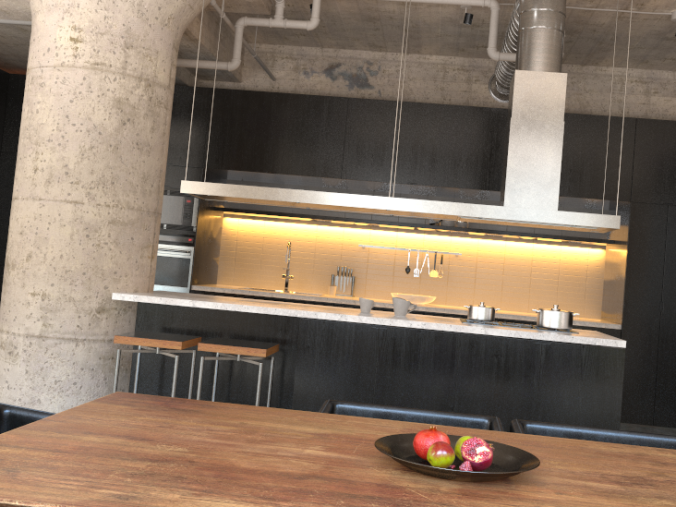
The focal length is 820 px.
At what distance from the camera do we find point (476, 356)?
5.46m

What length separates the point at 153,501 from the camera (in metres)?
1.68

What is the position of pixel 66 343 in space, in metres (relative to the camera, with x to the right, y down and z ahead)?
(-1.88, 0.62, 5.77)

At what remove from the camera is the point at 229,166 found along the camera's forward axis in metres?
8.51

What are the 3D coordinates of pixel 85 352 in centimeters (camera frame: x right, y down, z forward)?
(-176, 69, 581)

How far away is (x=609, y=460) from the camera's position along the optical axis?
96.4 inches

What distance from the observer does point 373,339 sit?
5539mm

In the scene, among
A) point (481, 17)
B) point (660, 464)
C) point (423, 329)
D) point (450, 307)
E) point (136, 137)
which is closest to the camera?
point (660, 464)

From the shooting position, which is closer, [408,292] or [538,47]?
[538,47]

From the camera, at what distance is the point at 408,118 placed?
8.31 m

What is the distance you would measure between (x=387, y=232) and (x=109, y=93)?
4.21m

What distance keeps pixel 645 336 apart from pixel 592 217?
114 inches

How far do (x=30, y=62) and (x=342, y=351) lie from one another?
10.2 feet

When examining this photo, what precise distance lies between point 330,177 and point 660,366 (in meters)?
3.77

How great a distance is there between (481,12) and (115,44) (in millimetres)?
3550

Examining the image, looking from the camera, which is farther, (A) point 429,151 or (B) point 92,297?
(A) point 429,151

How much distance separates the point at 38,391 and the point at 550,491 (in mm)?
4558

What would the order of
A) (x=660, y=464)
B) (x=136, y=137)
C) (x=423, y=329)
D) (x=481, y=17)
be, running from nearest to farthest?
(x=660, y=464), (x=423, y=329), (x=136, y=137), (x=481, y=17)

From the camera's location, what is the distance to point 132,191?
596 centimetres

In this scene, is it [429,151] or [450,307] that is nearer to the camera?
[429,151]

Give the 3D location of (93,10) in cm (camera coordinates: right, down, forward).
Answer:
(-172, -172, 580)

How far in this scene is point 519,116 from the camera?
18.9ft

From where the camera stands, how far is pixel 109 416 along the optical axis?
8.18 feet
